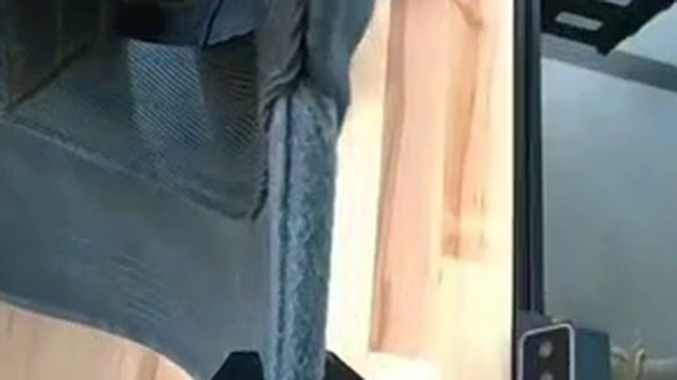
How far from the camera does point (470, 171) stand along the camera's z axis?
528mm

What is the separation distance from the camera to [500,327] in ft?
1.625

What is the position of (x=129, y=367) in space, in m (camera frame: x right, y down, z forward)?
(-0.114, 0.097, 0.396)

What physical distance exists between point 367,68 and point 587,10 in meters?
0.373

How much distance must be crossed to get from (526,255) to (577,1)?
0.375m

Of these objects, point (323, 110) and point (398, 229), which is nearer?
point (323, 110)

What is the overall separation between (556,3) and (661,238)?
44.07 inches

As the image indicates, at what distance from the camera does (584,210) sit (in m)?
1.722

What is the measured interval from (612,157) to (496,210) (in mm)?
1379

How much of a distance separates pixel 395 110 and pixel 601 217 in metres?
1.319

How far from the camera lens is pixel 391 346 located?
0.461 metres

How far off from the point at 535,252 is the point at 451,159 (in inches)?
3.25

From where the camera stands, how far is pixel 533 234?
1.735ft

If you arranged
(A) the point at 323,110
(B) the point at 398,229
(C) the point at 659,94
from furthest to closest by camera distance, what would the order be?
(C) the point at 659,94, (B) the point at 398,229, (A) the point at 323,110

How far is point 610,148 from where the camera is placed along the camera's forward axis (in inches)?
71.62

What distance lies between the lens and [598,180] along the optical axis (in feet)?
5.806

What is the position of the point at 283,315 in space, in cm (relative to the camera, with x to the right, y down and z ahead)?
(-0.6, 1.4, 8.5)

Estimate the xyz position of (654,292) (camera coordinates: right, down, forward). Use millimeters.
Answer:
(656, 223, 1711)

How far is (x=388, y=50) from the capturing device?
1.769 feet

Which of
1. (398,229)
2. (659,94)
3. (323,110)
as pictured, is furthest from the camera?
(659,94)

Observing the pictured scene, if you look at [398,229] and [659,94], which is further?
[659,94]

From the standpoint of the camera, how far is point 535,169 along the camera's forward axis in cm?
54.6
